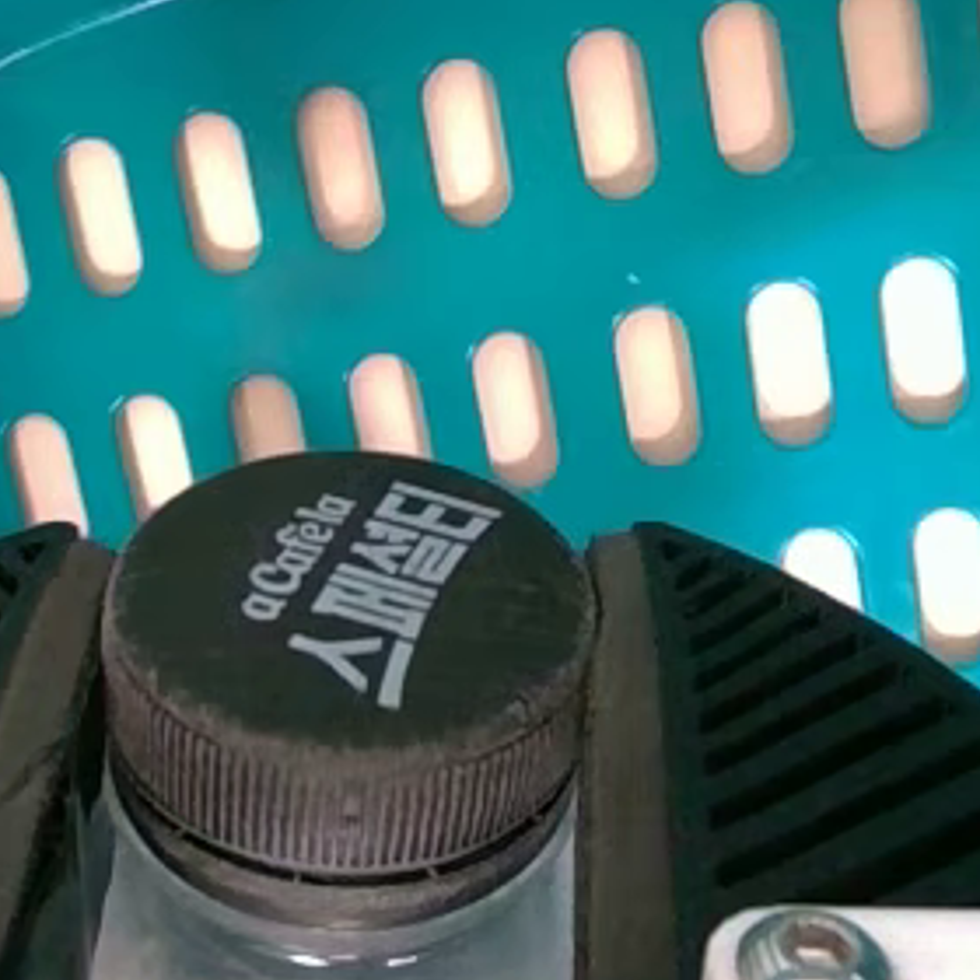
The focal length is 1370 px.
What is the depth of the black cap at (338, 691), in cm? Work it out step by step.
Real span ≈ 3.6 cm
Edges: (106, 691), (579, 691)
Apparent span = 579 - 106 = 473 px
Distance = focal length × real span / apparent span = 1370 × 3.6 / 473 = 10.4 cm
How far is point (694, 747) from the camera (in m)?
0.09
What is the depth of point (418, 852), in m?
0.10
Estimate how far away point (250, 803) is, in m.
0.10
